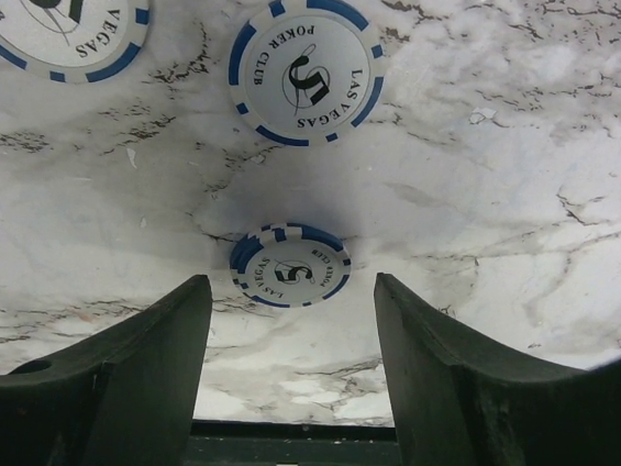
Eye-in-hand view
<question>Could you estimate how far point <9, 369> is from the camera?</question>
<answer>about 19.3 centimetres</answer>
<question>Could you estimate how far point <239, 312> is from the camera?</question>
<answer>about 18.1 centimetres</answer>
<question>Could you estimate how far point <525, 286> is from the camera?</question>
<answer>about 19.1 centimetres</answer>
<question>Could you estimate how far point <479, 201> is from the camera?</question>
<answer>about 15.1 centimetres</answer>
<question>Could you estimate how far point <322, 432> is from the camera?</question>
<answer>about 28.8 centimetres</answer>
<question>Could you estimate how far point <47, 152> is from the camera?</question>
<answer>about 11.9 centimetres</answer>
